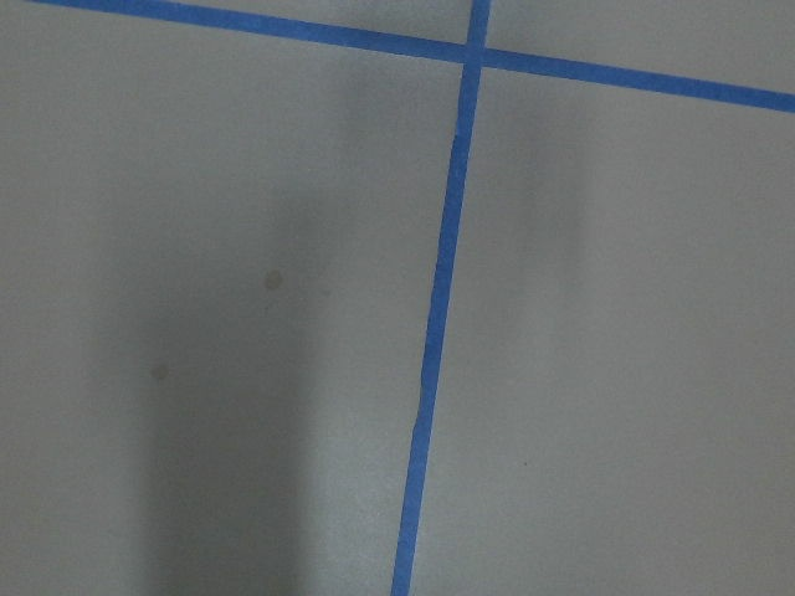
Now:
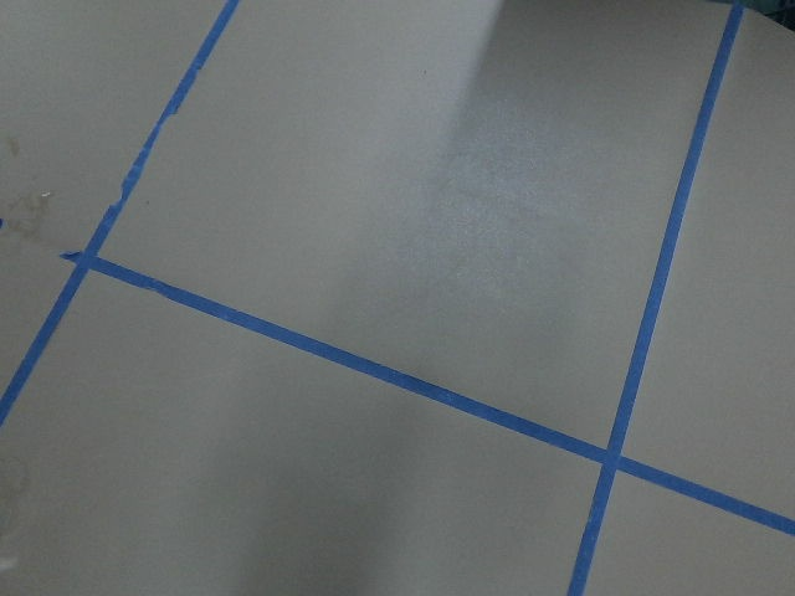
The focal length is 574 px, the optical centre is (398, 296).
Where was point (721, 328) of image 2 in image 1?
out of view
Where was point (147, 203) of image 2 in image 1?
out of view
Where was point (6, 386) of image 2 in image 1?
out of view
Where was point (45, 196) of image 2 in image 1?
out of view
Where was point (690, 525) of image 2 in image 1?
[580, 113]
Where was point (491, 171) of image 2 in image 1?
out of view
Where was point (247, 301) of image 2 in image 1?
out of view
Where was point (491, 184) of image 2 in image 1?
out of view
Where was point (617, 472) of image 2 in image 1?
[484, 69]
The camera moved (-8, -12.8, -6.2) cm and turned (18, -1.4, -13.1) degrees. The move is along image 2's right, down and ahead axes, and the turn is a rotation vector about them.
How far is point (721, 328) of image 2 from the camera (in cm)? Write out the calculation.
Match in image 1: out of view, so can't triangulate
Depth by eye: about 42.2 cm
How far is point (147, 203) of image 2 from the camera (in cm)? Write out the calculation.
Match in image 1: out of view, so can't triangulate
Depth by eye: about 43.3 cm
